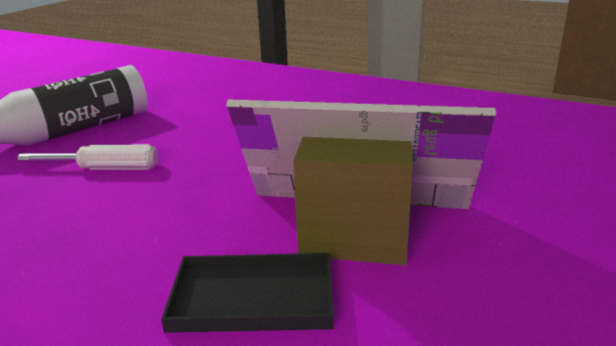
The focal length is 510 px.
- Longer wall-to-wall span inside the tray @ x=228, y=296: 88 mm
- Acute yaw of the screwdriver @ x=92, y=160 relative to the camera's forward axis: 86°
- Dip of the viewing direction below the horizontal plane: 30°
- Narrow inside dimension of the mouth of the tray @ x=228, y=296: 48 mm
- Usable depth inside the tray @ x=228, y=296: 8 mm
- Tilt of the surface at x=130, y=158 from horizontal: 68°
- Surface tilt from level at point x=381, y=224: 90°
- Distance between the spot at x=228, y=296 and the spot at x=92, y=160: 206 mm
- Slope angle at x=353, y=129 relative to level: 63°
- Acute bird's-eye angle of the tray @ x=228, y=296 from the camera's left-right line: 0°
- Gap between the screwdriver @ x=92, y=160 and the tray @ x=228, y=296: 136 mm
